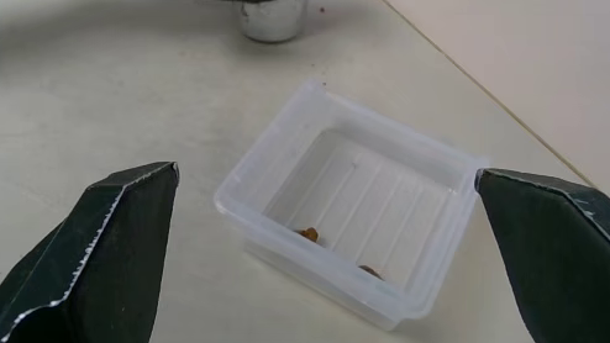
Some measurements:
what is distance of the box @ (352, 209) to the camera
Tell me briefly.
The z-distance from the camera to the box @ (352, 209) is 0.253 meters.
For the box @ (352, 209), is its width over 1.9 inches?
yes
